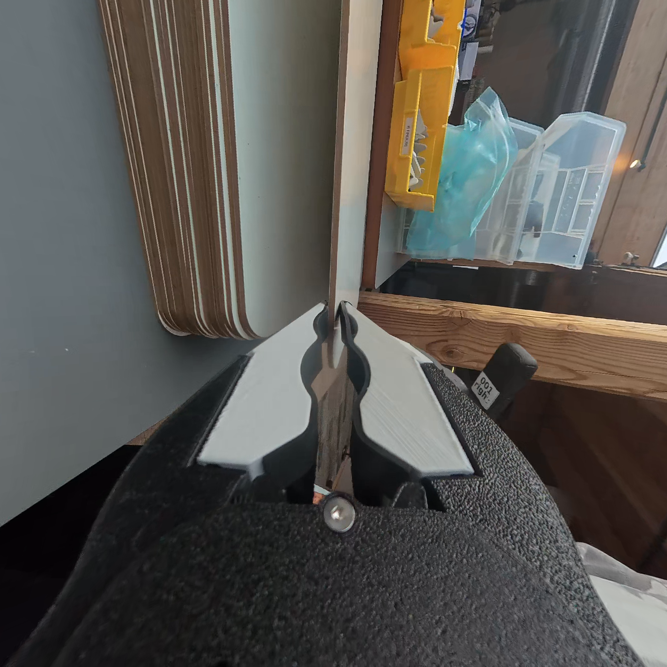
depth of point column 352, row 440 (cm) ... 8
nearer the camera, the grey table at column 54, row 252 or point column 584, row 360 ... grey table at column 54, row 252
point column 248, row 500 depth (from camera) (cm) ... 6
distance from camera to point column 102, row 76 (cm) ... 13
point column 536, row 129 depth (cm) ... 73
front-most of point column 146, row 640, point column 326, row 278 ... point column 146, row 640
